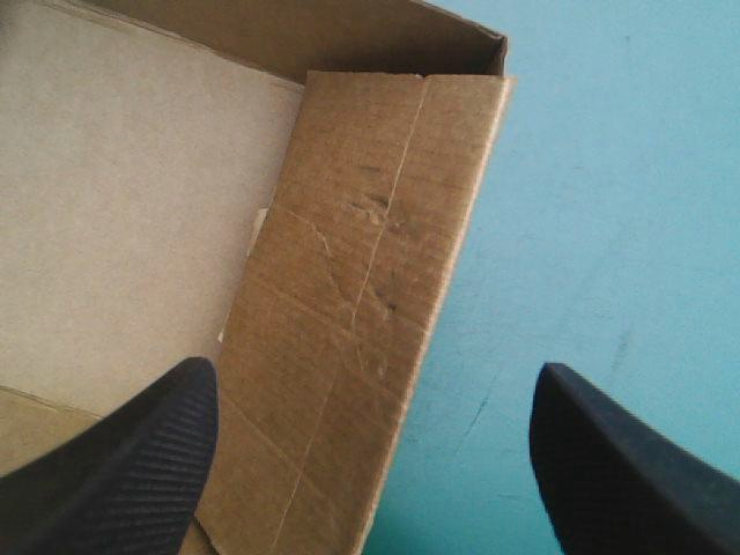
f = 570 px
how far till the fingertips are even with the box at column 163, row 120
166 millimetres

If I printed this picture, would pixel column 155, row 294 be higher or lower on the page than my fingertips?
Higher

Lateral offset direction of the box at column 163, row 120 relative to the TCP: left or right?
Left

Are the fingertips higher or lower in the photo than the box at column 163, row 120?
Lower

